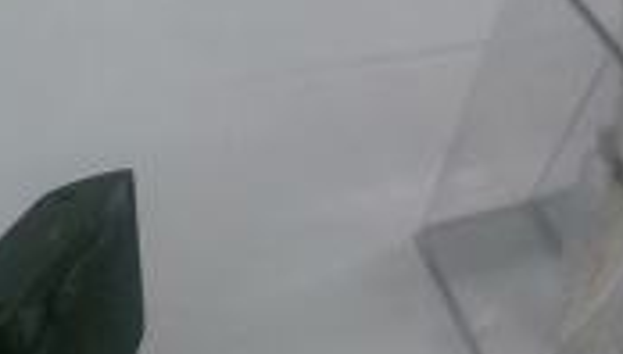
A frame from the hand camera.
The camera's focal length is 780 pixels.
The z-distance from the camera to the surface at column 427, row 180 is 24.7 cm.
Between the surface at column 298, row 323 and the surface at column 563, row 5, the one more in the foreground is the surface at column 563, row 5.
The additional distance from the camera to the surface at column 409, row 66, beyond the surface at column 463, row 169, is 7.6 cm.
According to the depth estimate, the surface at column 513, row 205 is 19.9 cm from the camera.
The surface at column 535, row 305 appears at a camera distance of 21.6 cm.
